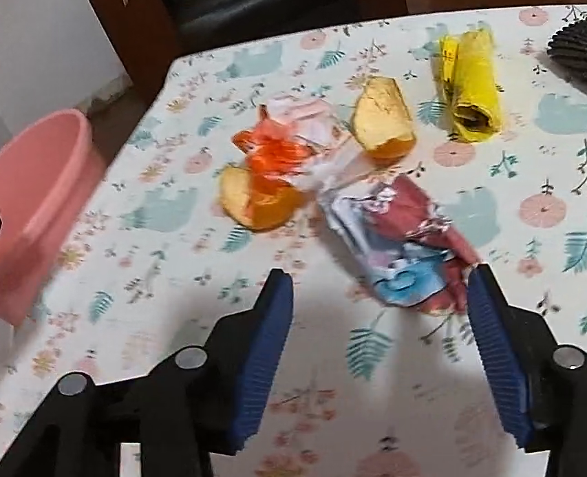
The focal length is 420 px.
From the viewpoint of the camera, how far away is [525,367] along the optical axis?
0.073 m

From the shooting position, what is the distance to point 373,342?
17.5 centimetres

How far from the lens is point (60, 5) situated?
1.439 metres

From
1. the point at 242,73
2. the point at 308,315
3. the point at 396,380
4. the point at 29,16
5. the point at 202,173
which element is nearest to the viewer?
the point at 396,380

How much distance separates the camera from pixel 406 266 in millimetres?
172

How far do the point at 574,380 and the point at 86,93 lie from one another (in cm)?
211.8

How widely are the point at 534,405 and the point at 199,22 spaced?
1208mm

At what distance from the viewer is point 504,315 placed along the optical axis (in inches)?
3.48

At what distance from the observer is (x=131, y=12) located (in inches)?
38.07

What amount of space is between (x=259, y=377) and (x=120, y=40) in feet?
3.860

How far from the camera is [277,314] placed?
0.353 feet

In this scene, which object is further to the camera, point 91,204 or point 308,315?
point 91,204

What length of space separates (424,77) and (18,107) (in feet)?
6.710

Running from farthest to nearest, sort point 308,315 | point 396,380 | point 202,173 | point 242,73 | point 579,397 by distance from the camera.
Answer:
point 242,73 → point 202,173 → point 308,315 → point 396,380 → point 579,397

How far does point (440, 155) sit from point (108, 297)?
0.223 meters

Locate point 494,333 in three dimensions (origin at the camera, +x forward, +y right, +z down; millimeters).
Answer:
(89, 45, 24)

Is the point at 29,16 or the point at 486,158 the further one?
the point at 29,16

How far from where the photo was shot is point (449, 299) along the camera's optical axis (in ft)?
0.556

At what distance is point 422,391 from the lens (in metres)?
0.154

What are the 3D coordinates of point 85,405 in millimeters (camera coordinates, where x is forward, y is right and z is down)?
(71, -41, 33)

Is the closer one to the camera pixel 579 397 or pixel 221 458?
pixel 579 397

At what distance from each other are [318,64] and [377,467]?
291 mm

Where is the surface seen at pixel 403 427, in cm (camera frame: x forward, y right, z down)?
(14.8, 3.8, 7.4)
